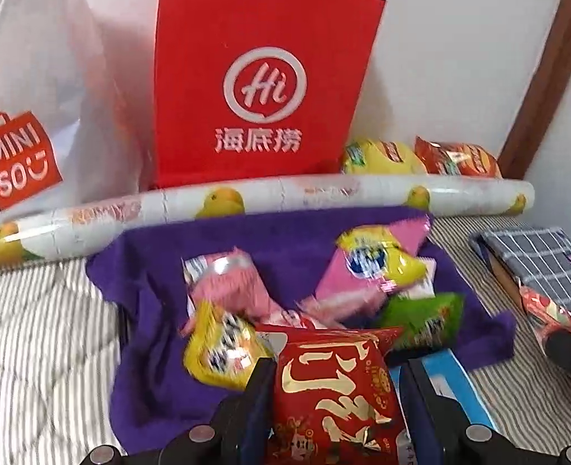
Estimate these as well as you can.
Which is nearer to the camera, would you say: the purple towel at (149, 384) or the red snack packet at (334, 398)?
The red snack packet.
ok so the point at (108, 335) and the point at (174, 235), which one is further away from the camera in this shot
The point at (174, 235).
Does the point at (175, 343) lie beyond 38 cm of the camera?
Nope.
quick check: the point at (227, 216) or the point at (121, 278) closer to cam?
The point at (121, 278).
